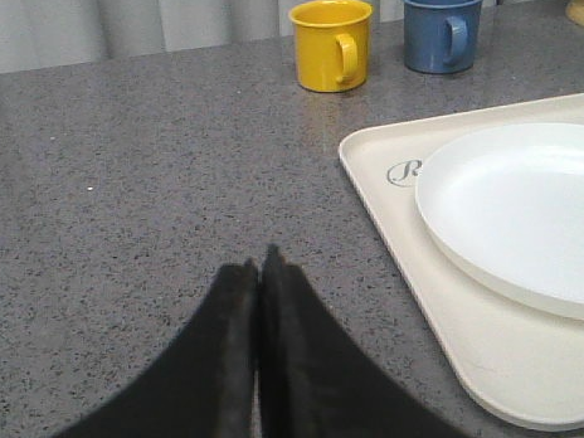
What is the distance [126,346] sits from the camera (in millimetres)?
333

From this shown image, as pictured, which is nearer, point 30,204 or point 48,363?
point 48,363

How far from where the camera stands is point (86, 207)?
0.446m

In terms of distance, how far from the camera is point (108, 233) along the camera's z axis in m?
0.417

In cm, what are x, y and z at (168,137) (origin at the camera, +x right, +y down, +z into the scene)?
(-10.8, -7.1, 53.1)

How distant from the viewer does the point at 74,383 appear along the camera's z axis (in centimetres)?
31.5

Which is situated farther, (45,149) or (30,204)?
(45,149)

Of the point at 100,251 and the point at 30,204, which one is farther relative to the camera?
the point at 30,204

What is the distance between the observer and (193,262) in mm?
387

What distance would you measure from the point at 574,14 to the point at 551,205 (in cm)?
40.3

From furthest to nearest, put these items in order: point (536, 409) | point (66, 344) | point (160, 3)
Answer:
point (160, 3) > point (66, 344) > point (536, 409)

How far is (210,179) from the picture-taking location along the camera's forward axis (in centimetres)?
46.9

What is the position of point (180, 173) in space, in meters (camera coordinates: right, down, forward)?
(-0.087, -0.036, 0.478)

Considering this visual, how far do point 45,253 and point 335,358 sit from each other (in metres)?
0.361

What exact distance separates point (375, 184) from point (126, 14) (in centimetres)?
41.2

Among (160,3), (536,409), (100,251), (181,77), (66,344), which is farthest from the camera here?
(160,3)

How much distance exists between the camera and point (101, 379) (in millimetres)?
316

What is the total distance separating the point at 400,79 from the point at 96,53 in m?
0.352

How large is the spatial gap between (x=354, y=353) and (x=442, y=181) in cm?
36.3

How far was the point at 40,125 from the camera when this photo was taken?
569 mm

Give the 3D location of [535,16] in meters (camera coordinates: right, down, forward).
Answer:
(0.286, -0.238, 0.728)

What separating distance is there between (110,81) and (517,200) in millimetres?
436

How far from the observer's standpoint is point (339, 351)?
0.085m
